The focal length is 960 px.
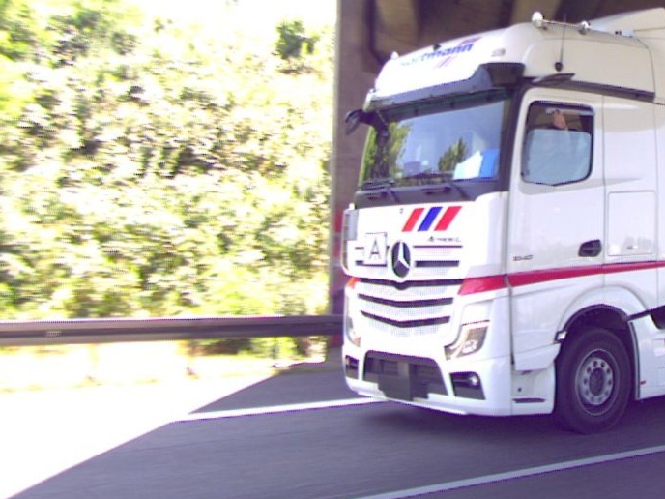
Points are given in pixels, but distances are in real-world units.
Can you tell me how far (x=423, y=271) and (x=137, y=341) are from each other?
744 cm

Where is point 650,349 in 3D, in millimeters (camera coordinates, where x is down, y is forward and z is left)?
(973, 9299, -3200)

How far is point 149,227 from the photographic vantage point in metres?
18.5

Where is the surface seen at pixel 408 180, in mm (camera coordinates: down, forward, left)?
(-666, 9688, -784)

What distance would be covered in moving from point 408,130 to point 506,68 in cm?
175

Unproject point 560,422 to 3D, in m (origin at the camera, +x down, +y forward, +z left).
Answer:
(1.60, 8.99, -2.19)

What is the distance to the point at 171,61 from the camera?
23.5m

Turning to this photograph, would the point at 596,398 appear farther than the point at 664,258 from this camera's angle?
No

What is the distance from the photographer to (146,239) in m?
17.8

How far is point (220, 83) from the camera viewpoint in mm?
23779

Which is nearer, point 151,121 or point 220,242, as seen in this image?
point 220,242

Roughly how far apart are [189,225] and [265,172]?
391cm

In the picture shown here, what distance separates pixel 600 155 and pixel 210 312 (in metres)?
8.61

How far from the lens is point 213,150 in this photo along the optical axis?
2170 centimetres

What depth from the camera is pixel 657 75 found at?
904cm

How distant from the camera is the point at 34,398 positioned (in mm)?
10915

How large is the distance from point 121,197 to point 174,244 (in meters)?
1.40

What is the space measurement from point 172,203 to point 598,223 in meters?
11.8

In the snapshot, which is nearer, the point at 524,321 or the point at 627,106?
the point at 524,321

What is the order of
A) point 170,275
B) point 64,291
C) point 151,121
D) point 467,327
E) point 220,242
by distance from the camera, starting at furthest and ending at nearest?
point 151,121
point 220,242
point 170,275
point 64,291
point 467,327

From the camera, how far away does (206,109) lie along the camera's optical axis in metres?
22.3

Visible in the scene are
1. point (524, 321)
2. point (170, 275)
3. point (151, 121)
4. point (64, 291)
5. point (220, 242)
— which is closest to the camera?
point (524, 321)

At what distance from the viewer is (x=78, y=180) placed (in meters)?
19.3
